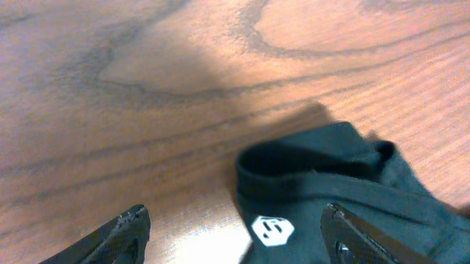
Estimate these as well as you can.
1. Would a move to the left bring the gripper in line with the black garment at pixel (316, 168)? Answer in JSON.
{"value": false}
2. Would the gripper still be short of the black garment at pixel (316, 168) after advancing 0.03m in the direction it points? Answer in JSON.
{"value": true}
